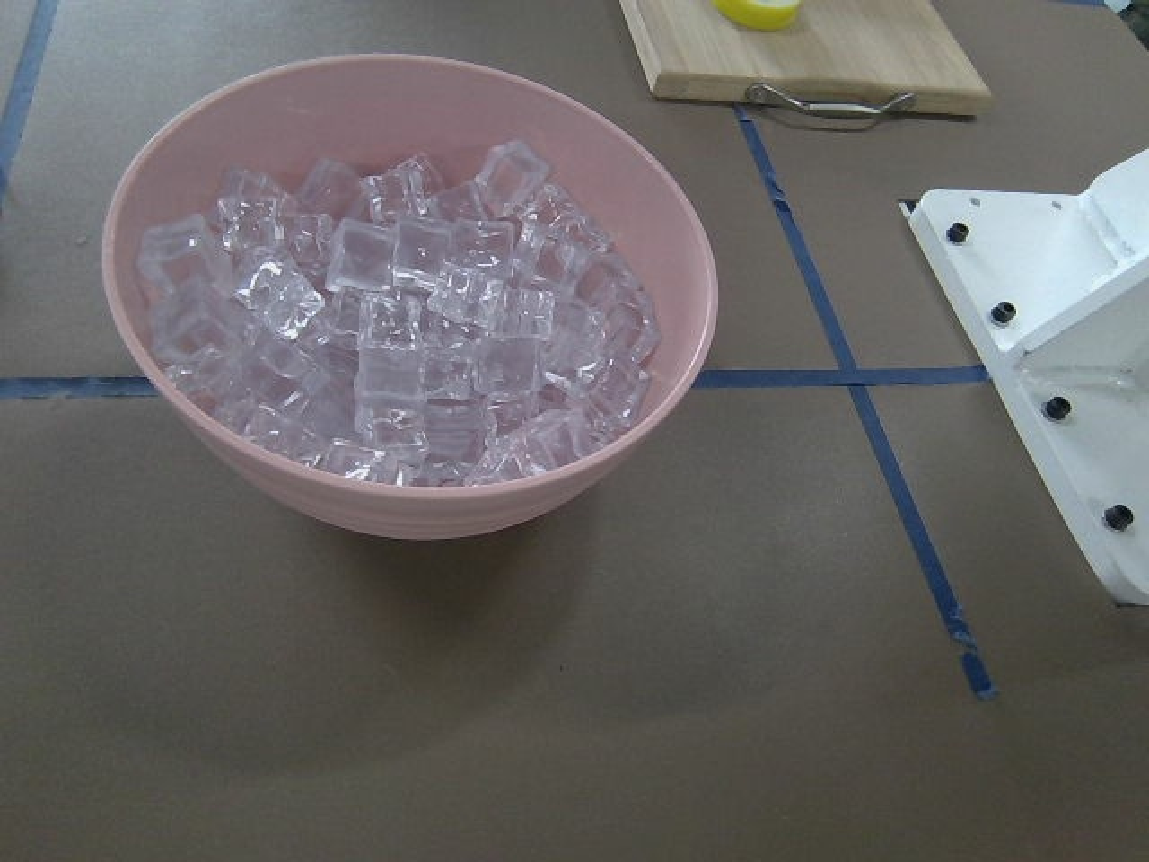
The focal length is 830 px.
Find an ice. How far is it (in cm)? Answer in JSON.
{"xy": [512, 175], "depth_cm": 34.4}
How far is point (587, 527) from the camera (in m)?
0.341
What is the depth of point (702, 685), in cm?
31.4
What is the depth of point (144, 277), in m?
0.263
